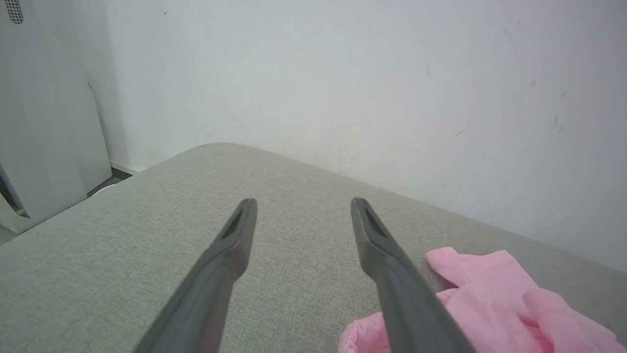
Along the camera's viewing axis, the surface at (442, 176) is 581 mm out.
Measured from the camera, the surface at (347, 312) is 217 mm away.
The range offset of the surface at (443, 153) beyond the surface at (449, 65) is 75 mm.
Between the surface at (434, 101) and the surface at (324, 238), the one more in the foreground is the surface at (324, 238).
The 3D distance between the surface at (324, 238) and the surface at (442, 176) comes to 422 mm.
